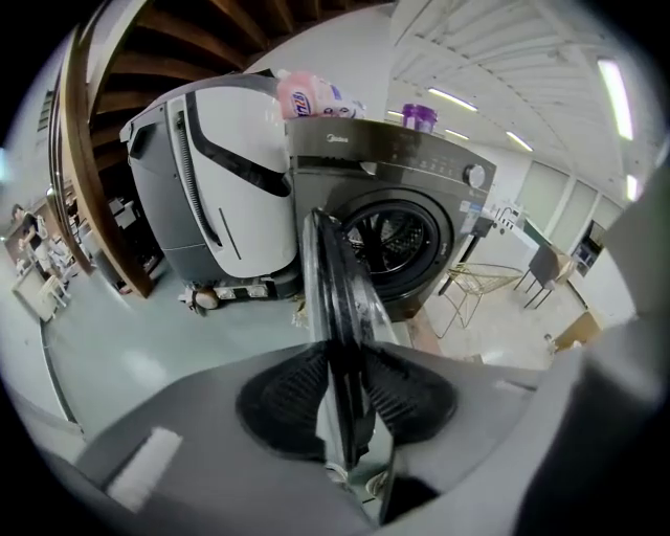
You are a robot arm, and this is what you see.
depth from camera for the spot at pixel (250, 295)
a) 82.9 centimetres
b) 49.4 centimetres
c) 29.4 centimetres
a

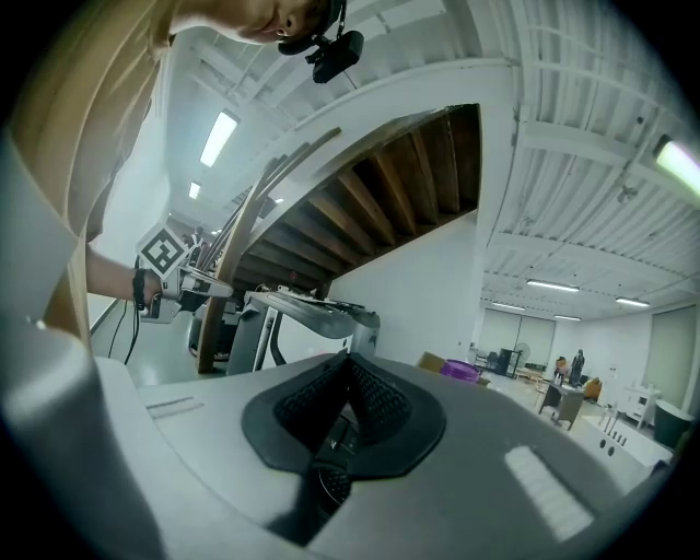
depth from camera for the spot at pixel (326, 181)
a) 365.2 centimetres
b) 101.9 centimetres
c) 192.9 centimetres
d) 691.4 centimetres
b

